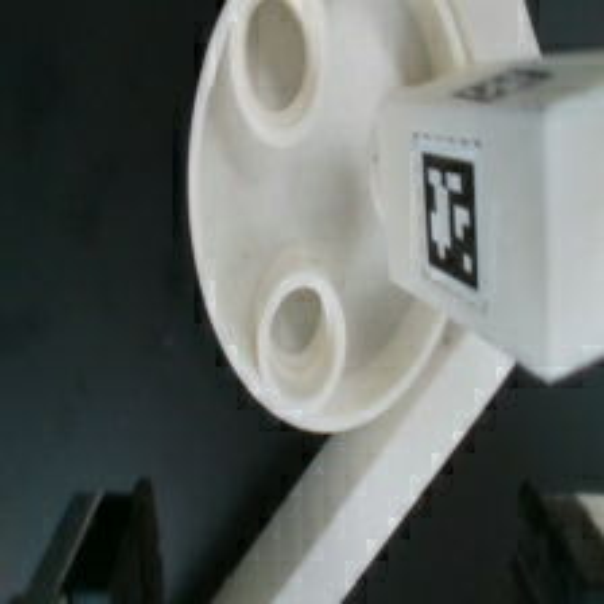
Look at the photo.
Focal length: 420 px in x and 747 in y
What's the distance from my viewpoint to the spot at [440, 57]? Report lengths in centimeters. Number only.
16
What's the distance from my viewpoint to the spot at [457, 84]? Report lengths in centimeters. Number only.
13
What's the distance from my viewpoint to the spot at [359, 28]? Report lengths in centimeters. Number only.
16
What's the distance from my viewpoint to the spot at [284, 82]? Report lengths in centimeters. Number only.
16
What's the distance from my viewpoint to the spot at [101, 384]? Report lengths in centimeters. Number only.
17
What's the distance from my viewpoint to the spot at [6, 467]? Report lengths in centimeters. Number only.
17
